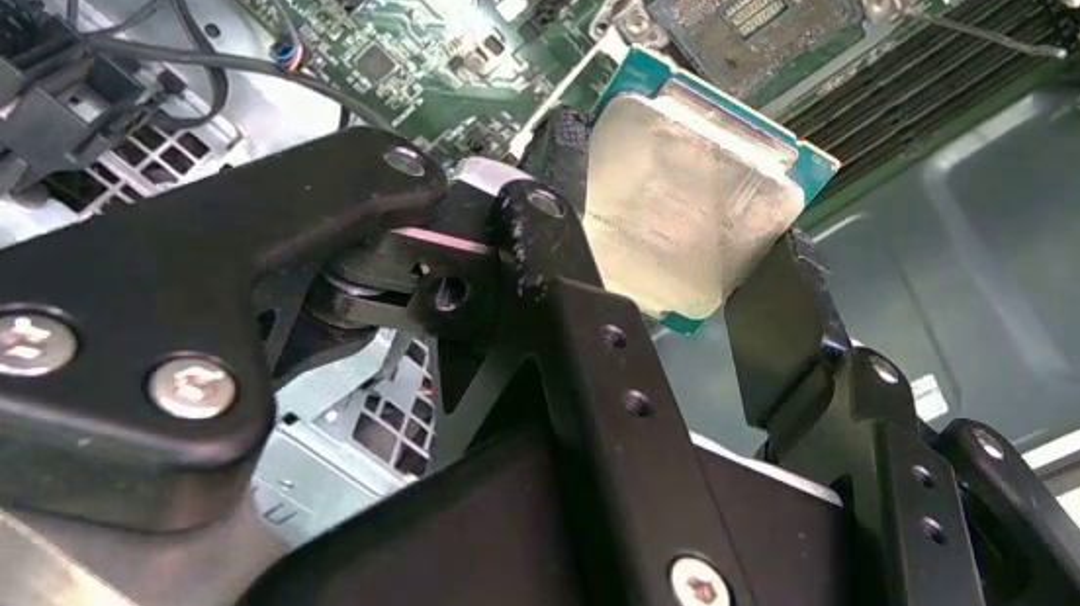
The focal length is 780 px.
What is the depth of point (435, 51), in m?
0.287
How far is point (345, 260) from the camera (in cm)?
10.3
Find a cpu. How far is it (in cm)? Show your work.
Position in the image: (685, 208)
Opposite edges: (588, 141), (765, 251)
Span in pixels = √((765 − 588)² + (251 − 141)²) = 208 px
Real span ≈ 4.0 cm
Distance from the camera = focal length × real span / span in pixels = 780 × 4.0 / 208 = 15.0 cm
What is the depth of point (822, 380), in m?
0.120
